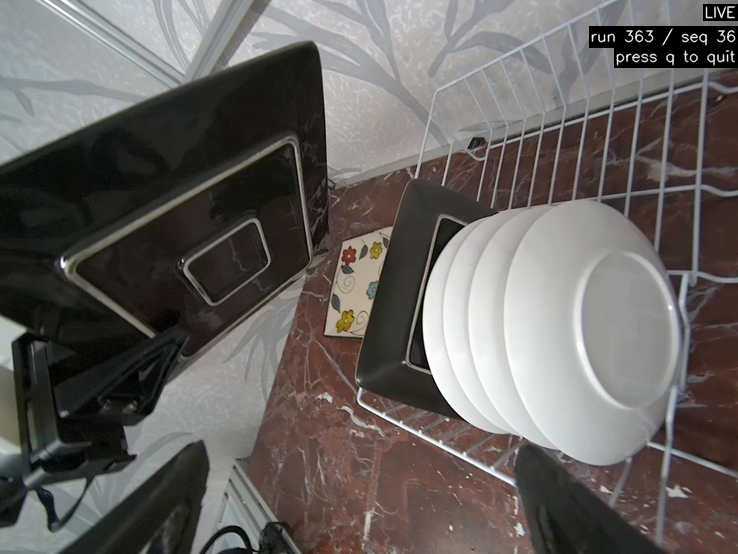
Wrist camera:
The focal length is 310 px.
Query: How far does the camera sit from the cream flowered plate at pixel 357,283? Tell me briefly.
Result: Somewhere near 639 mm.
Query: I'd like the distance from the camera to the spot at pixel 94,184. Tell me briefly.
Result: 141 mm from the camera.
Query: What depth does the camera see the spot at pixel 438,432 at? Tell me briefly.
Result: About 433 mm from the camera.
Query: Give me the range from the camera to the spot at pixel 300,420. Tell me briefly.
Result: I'd say 648 mm.
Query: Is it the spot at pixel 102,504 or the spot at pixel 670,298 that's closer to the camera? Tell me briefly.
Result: The spot at pixel 670,298 sits closer.
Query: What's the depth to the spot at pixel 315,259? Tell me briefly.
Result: Roughly 301 mm.
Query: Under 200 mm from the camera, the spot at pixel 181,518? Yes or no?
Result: yes
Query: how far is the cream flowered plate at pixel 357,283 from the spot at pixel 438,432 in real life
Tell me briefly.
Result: They're about 304 mm apart.
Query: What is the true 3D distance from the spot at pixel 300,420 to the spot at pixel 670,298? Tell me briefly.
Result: About 609 mm apart.
